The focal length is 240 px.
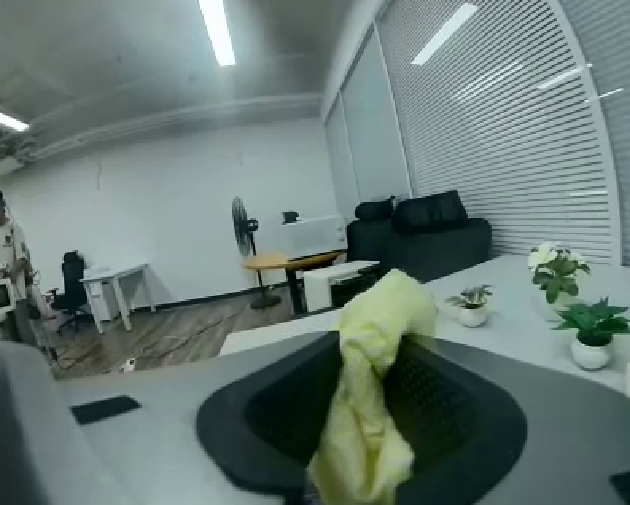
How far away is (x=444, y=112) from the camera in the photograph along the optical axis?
0.940m

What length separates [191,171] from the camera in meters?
3.444

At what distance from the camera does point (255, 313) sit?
2.956m

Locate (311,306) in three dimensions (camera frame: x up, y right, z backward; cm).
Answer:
(-31.7, -2.7, -142.2)

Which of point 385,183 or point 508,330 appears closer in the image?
point 508,330

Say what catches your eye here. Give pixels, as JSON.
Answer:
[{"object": "yellow cloth", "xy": [371, 397]}]

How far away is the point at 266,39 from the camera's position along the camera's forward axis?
7.249ft

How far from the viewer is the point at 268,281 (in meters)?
3.640

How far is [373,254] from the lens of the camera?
60.24 inches

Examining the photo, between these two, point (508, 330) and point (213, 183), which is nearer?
point (508, 330)

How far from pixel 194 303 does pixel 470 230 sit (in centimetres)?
382.8

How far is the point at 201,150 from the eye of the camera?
3.427 m

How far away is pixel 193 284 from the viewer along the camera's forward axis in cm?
362.2

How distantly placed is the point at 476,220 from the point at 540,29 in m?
0.761

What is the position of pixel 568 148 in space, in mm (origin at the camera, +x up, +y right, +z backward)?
(286, 753, -427)

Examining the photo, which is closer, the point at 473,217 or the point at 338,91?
the point at 473,217

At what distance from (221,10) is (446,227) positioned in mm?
2570

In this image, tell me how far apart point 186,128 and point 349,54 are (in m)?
2.795
